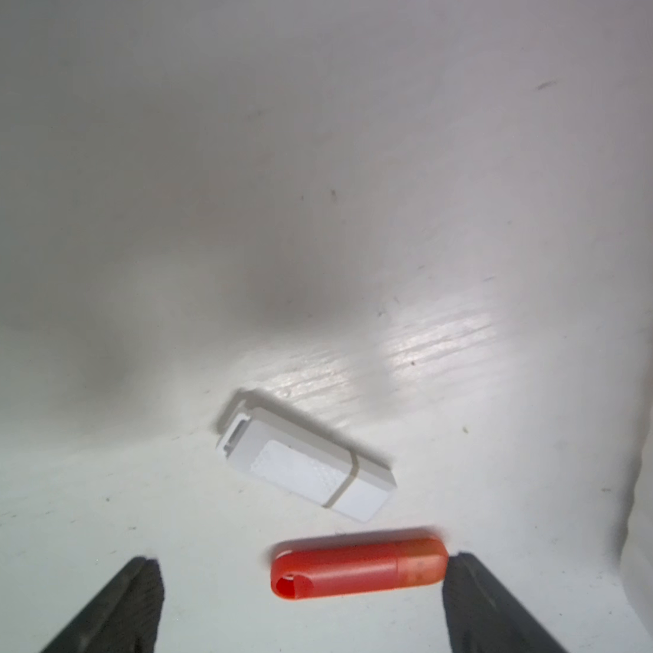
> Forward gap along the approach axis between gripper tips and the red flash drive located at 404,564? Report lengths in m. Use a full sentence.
The remaining forward travel before the fingers are even with the red flash drive located at 404,564 is 0.030 metres.
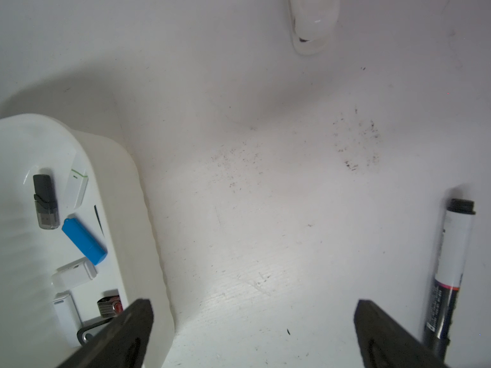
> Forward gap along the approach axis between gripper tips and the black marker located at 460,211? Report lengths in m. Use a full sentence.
The remaining forward travel before the fingers are even with the black marker located at 460,211 is 0.078 metres.
